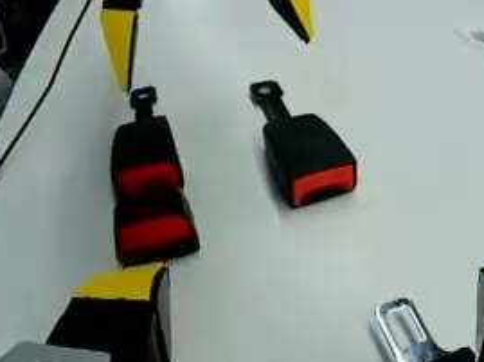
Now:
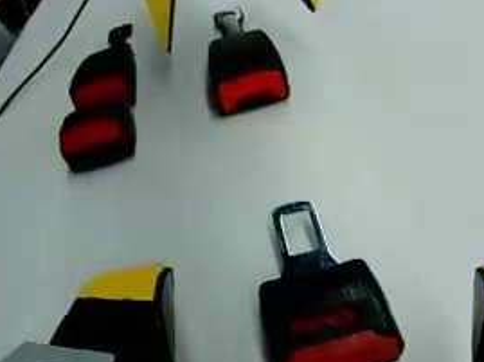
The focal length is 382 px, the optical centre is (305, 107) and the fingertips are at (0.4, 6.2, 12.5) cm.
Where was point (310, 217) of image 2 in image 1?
[411, 311]
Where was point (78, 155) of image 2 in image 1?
[135, 252]
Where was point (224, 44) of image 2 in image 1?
[278, 128]
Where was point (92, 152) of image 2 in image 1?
[153, 249]
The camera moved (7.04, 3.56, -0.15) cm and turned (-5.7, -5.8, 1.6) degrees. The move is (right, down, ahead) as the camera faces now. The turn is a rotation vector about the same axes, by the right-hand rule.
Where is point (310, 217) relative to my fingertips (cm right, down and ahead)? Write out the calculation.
Match in image 1: (411, 311)
Lens distortion: too large to triangulate
Estimated depth ≈ 18.1 cm
Right of the camera = (x − centre x) × depth ÷ focal length = (310 − 305) × 18.1 ÷ 382 = 0.2 cm
Down from the camera = (y − centre y) × depth ÷ focal length = (217 − 107) × 18.1 ÷ 382 = 5.2 cm
Offset = (right, down, depth) − fingertips = (0.2, 5.2, 18.1) − (0.4, 6.2, 12.5) = (-0.2, -1.0, 5.6) cm
Between the fingers? no
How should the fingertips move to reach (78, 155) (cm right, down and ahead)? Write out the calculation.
Match in image 1: (135, 252)
Lens distortion: too large to triangulate
Estimated depth ≈ 21.4 cm
Right of the camera ≈ -14.7 cm
Down from the camera ≈ 3.1 cm
Offset = (right, down, depth) − fingertips = (-14.7, 3.1, 21.4) − (0.4, 6.2, 12.5) = (-15.1, -3.1, 8.9) cm
Between the fingers? no
